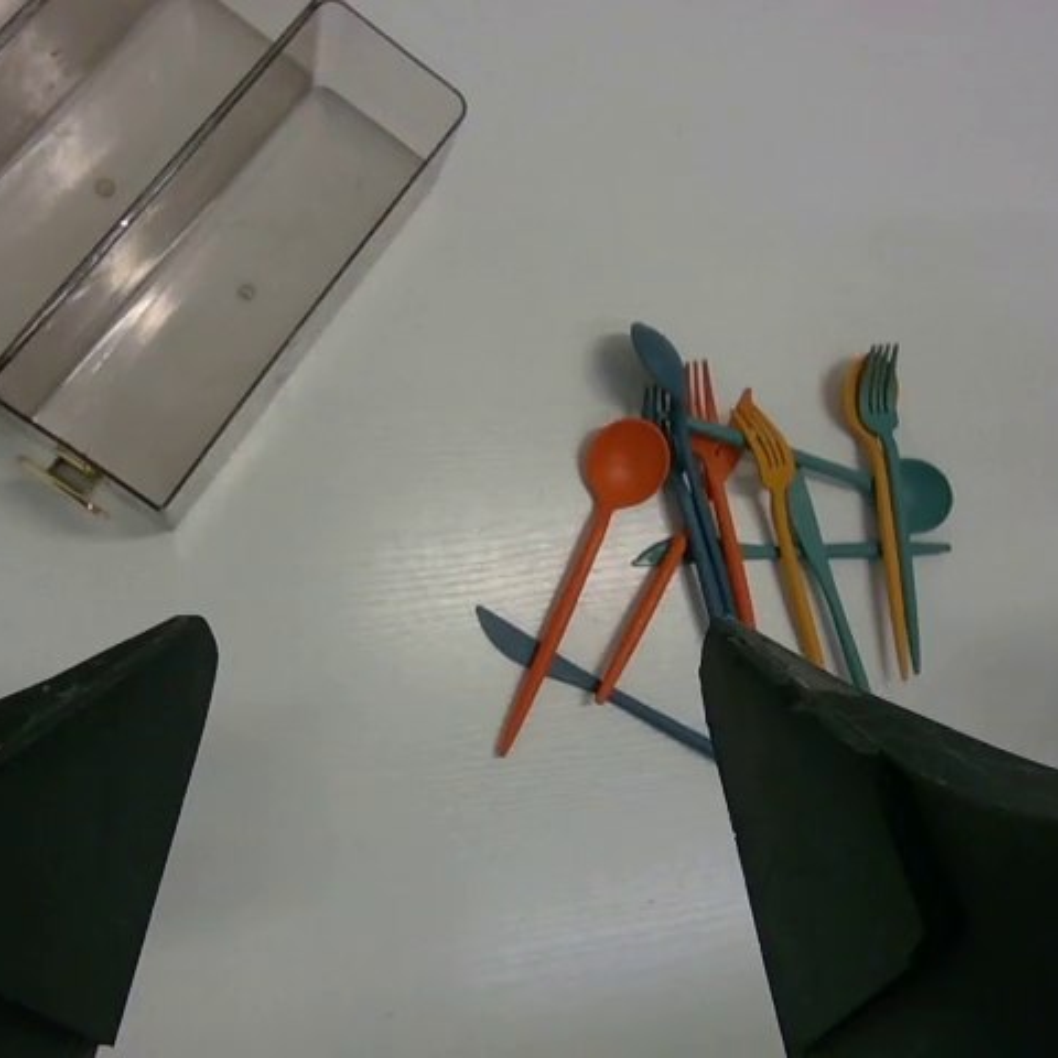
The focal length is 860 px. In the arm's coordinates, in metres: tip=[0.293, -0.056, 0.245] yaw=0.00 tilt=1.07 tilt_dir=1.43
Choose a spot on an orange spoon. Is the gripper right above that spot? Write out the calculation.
Orange spoon: at (620, 466)
Spot straight below the gripper: (334, 667)
Error right in the image ~ 0.135 m
Error up in the image ~ 0.098 m
Image right, in the arm's axes = (cos(yaw), sin(yaw)) = (cos(0.00), sin(0.00)) = (1.000, 0.000)
Image up, in the arm's axes = (-sin(yaw), cos(yaw)) = (0.000, 1.000)
Move = error right * image right + error up * image up = 0.135 * (1.000, 0.000) + 0.098 * (0.000, 1.000) = (0.135, 0.098) m
Target = tip + move = (0.293, -0.056) + (0.135, 0.098) = (0.428, 0.042) m
Length of the move = sqrt(0.135**2 + 0.098**2) = 0.167 m
Lined up (within 0.02 m)? 0.167 >= 0.02, so no
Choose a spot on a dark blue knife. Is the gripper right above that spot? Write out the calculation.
Dark blue knife: at (508, 633)
Spot straight below the gripper: (334, 667)
Error right in the image ~ 0.080 m
Error up in the image ~ 0.016 m
Image right, in the arm's axes = (cos(yaw), sin(yaw)) = (cos(0.00), sin(0.00)) = (1.000, 0.000)
Image up, in the arm's axes = (-sin(yaw), cos(yaw)) = (0.000, 1.000)
Move = error right * image right + error up * image up = 0.080 * (1.000, 0.000) + 0.016 * (0.000, 1.000) = (0.080, 0.016) m
Target = tip + move = (0.293, -0.056) + (0.080, 0.016) = (0.373, -0.040) m
Length of the move = sqrt(0.080**2 + 0.016**2) = 0.082 m
Lined up (within 0.02 m)? 0.082 >= 0.02, so no
